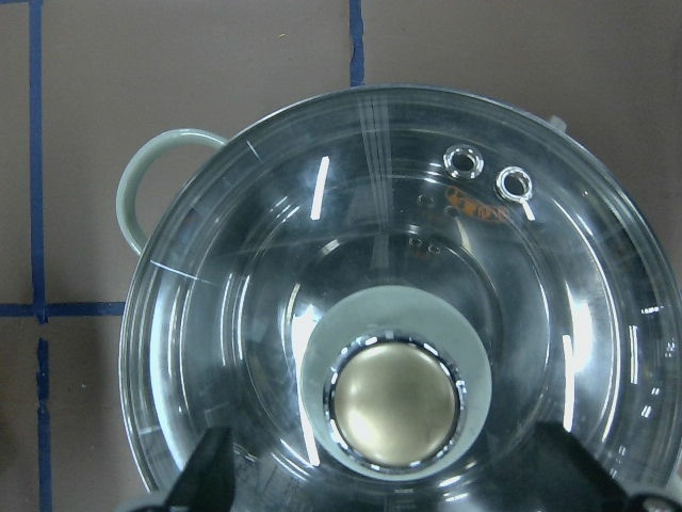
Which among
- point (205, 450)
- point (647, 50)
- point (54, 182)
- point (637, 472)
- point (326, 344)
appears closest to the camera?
point (205, 450)

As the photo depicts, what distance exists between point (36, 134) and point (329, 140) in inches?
10.73

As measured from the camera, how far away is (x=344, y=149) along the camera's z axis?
23.0 cm

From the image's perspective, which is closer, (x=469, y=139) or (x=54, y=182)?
(x=469, y=139)

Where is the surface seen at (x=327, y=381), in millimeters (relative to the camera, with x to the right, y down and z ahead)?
(-5, 39, 156)

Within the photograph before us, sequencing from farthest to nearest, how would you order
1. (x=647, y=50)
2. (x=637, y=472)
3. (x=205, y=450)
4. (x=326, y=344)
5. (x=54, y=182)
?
(x=54, y=182) > (x=647, y=50) > (x=637, y=472) > (x=326, y=344) > (x=205, y=450)

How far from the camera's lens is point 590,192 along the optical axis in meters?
0.209

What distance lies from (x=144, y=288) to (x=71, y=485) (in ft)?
0.814

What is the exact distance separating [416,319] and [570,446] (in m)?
0.060

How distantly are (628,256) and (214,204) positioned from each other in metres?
0.181

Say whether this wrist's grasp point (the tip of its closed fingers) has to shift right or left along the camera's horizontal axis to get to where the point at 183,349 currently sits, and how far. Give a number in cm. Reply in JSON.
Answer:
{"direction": "left", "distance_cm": 8.5}

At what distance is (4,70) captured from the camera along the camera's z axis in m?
0.376

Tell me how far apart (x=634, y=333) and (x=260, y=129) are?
0.184 metres

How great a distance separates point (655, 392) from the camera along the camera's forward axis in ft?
0.681

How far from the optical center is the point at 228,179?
0.223 metres

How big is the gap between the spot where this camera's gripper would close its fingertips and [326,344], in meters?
0.034

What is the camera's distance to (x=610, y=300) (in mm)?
219

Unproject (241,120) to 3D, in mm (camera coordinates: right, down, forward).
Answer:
(-74, -98, 359)

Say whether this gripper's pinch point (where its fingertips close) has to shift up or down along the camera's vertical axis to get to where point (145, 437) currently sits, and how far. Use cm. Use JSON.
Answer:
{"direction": "down", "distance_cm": 2.1}

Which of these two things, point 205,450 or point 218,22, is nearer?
point 205,450

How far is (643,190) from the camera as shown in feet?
1.094

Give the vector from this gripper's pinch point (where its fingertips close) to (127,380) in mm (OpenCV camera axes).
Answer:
(-105, -4, 55)

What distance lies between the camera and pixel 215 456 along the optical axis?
0.419 feet

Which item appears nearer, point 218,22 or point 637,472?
point 637,472

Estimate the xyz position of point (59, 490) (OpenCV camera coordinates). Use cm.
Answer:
(-21.4, 17.6, 37.1)

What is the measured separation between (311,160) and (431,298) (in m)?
0.094

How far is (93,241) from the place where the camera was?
36.9cm
